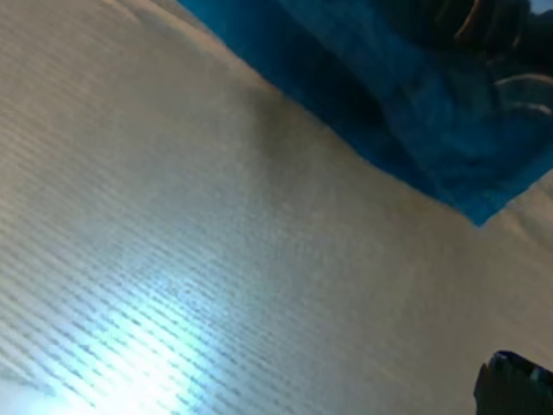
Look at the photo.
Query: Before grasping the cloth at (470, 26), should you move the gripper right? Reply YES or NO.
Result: YES.
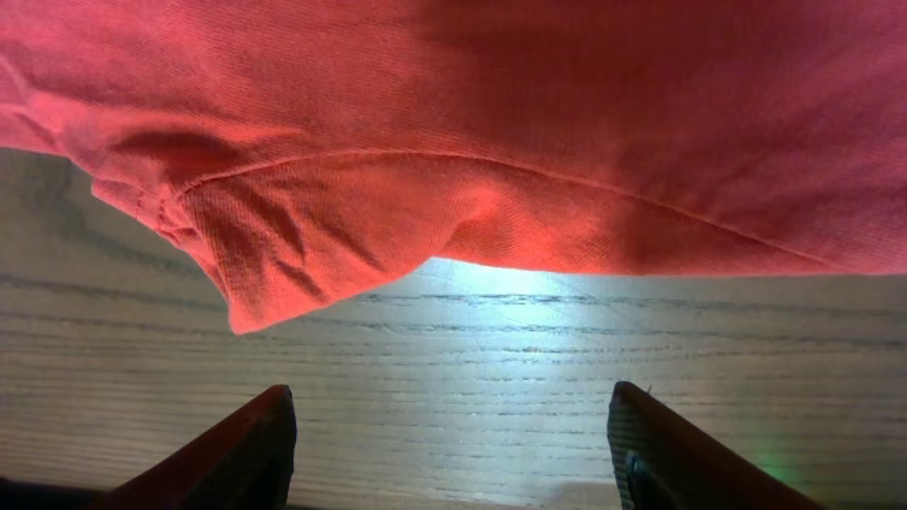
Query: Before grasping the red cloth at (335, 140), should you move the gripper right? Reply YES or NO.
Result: NO.
